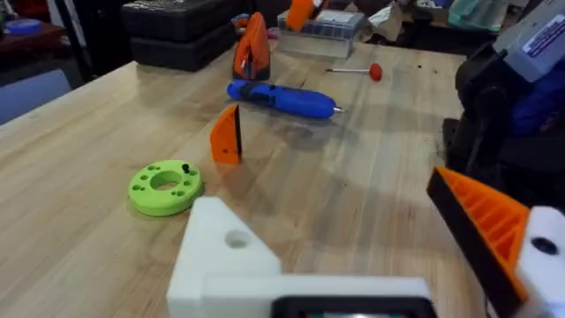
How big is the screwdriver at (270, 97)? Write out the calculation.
Physical span ~ 21.6 cm
Edge pixels: (227, 90), (342, 109)
Span in the image = sqrt((342 - 227)**2 + (109 - 90)**2) = 117 px
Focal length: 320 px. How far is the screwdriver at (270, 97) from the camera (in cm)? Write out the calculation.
Depth = focal length * physical span / span in the image = 320 * 21.6 / 117 = 59.1 cm
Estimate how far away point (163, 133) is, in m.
0.523
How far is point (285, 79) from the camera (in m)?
0.703
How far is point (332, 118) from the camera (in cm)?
57.3
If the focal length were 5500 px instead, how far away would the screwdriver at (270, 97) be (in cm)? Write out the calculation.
Depth = focal length * physical span / span in the image = 5500 * 21.6 / 117 = 1015.4 cm
